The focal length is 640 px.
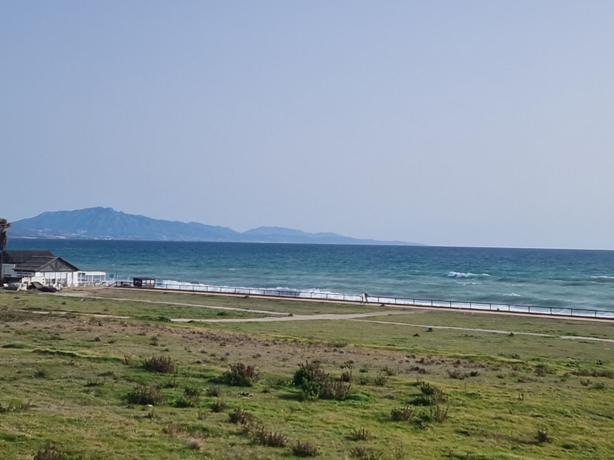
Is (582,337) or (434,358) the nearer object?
(434,358)

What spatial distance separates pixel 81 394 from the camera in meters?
16.4

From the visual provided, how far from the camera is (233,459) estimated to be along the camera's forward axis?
1192cm

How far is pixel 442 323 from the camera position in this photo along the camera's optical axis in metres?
53.0

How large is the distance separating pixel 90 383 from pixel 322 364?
9.86 metres

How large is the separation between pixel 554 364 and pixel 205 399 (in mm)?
19219

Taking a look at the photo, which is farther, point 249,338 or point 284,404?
point 249,338

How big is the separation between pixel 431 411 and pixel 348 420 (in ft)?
7.69

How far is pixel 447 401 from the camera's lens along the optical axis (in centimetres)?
1840

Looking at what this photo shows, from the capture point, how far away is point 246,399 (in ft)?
56.3

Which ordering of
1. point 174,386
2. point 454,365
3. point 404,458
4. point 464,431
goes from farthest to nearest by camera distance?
point 454,365 → point 174,386 → point 464,431 → point 404,458

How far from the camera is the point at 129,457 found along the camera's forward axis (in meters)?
11.6

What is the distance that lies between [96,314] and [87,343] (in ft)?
66.1

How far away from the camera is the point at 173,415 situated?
14.9 metres

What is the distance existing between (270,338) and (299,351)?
716 centimetres

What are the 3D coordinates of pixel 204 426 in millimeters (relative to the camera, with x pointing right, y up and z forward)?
(-2222, -4268, 13928)

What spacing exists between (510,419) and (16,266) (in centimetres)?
7433

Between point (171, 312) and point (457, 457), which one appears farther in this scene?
point (171, 312)

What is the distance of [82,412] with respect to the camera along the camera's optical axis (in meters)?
14.5

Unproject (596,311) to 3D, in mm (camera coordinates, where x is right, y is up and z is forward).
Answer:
(29898, -8473, 66246)

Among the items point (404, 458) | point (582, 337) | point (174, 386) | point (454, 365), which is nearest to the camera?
point (404, 458)

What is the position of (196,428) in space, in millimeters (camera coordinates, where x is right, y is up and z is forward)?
(-2360, -4256, 13733)

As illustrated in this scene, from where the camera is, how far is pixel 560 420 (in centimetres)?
1707
